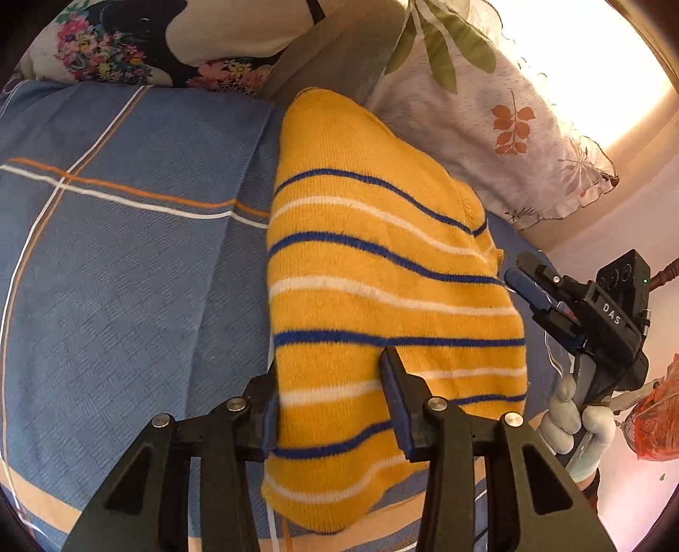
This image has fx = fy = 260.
Q1. What distance separates point (371,124) from the camera?
A1. approx. 168 millimeters

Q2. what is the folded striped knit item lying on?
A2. a bed with a blue cover

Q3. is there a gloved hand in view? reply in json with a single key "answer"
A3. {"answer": "yes"}

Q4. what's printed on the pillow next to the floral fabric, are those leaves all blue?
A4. no, the leaves are green and reddish-brown

Q5. Estimate how far from the lens the blue bedspread at (127,275) is.
A5. approx. 108 millimeters

